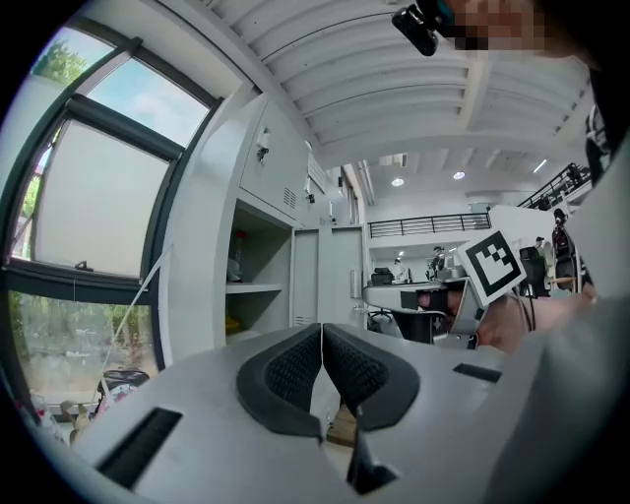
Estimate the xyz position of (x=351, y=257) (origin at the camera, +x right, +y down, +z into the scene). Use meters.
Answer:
(0.113, 0.019, 0.472)

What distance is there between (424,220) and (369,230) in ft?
8.210

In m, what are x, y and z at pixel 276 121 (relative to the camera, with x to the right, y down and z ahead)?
(-0.152, -0.486, 0.440)

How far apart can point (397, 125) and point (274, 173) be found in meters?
1.838

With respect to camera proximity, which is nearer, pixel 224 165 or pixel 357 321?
pixel 224 165

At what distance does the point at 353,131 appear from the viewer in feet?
4.924

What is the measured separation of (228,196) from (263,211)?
110mm

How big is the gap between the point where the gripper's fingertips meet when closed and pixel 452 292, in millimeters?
139

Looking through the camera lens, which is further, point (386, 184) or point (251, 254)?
point (386, 184)

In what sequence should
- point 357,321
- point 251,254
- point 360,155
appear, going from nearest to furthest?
point 357,321, point 251,254, point 360,155

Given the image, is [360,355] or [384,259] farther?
[384,259]

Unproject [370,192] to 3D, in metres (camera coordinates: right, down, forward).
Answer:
(2.292, -2.529, 5.900)

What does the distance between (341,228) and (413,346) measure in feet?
1.484

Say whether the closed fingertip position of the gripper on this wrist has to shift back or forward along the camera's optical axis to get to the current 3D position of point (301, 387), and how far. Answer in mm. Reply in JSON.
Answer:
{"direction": "back", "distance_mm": 37}

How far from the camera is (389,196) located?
600.0 cm

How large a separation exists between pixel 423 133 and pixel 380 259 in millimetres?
5663

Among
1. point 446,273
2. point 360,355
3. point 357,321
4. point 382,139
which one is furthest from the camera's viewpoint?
point 382,139

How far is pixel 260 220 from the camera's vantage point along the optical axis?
447 mm

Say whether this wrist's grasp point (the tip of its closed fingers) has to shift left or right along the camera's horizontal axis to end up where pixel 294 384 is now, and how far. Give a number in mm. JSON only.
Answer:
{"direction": "left", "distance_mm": 21}

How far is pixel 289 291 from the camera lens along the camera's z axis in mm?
484

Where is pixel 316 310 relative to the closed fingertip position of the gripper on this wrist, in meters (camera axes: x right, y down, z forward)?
(-0.009, 0.139, 0.355)

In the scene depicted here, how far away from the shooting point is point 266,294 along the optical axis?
0.555m

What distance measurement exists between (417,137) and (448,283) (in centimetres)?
193.5

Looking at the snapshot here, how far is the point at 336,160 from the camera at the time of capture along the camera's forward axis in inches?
68.68

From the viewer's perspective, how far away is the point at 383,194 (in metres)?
6.072

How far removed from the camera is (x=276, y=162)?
1.471 feet

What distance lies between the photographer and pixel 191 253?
330 millimetres
